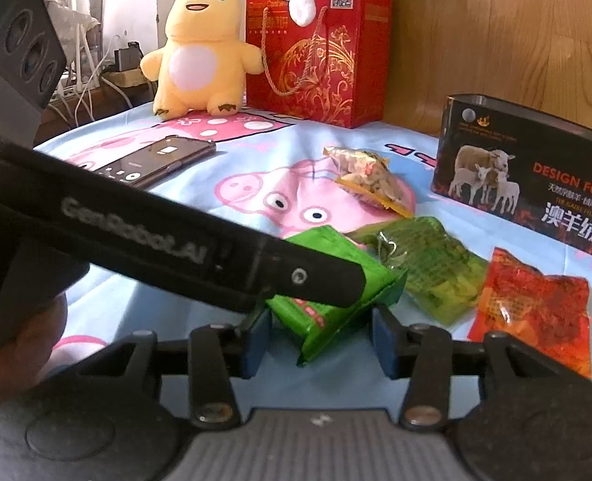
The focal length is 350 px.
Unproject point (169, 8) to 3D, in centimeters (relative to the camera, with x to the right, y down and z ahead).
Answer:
(-28.4, -49.7, 60.9)

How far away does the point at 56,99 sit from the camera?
0.58 metres

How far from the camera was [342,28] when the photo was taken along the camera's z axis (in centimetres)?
38.9

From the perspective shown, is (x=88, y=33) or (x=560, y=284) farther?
(x=88, y=33)

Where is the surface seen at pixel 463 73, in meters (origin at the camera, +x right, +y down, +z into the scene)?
(0.229, -0.231, 0.409)

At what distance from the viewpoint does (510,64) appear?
0.36 m

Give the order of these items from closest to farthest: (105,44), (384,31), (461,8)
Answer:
1. (461,8)
2. (384,31)
3. (105,44)

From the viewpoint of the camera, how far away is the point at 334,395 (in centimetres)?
12.8

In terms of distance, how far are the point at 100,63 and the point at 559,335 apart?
0.87m

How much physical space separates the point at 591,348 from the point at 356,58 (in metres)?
0.41

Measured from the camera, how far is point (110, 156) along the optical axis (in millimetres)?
354

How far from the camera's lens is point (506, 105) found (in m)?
0.29

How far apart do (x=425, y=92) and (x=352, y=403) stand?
0.47 meters

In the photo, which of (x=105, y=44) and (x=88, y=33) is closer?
(x=88, y=33)

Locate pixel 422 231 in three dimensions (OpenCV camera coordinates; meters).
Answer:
(0.078, -0.005, 0.208)

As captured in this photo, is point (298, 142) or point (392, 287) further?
point (298, 142)

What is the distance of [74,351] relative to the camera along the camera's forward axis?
5.57 inches

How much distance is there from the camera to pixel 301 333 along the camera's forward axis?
0.434 ft

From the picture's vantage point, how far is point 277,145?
1.204ft

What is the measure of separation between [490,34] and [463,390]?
1.476 ft

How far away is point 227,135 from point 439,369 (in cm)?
38.2

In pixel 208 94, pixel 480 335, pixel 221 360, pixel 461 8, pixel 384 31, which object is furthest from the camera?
pixel 208 94

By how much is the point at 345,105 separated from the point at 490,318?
366 mm
